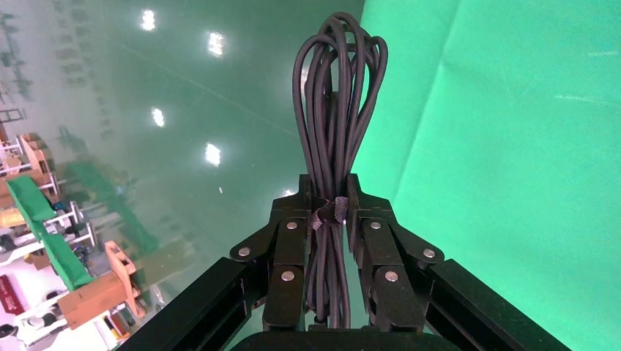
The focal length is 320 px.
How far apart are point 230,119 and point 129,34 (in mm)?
374

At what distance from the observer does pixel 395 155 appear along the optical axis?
17.42 inches

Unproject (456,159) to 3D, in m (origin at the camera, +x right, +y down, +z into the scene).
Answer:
(0.180, -0.024, 0.395)

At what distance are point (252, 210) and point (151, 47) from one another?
435 millimetres

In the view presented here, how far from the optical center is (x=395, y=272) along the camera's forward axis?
96 millimetres

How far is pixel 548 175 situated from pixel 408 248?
319 millimetres

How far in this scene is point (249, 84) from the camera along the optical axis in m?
0.568

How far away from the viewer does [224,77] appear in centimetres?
60.2

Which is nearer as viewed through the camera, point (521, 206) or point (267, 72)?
point (521, 206)

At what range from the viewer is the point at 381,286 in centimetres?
9.0

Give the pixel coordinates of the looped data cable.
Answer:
[337, 110]

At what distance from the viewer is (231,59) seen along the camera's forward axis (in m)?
0.572

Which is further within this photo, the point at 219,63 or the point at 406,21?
the point at 219,63

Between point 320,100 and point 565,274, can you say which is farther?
point 565,274

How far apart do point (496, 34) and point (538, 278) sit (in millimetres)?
286

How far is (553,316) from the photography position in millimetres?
382

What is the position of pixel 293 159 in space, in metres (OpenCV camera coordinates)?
(-0.032, -0.035, 0.573)

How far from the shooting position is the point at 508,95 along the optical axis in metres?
0.338
